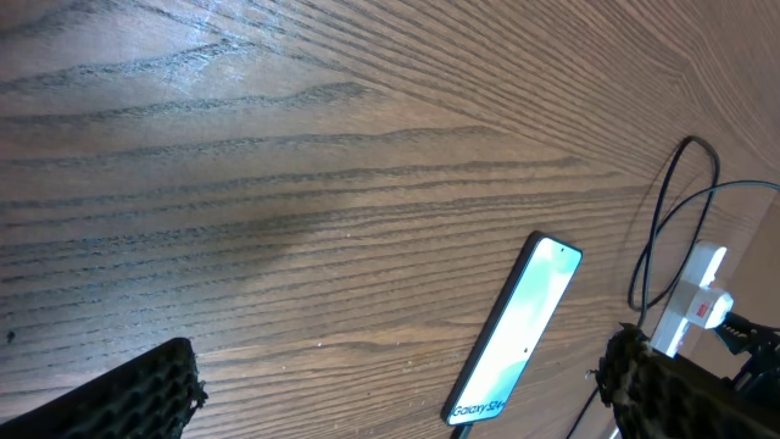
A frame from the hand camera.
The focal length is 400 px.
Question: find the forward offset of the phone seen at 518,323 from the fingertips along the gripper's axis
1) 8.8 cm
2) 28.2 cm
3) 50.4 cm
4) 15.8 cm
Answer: 4

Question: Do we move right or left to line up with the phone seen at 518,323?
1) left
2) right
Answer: 2

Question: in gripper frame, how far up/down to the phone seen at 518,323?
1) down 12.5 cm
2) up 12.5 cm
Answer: 1

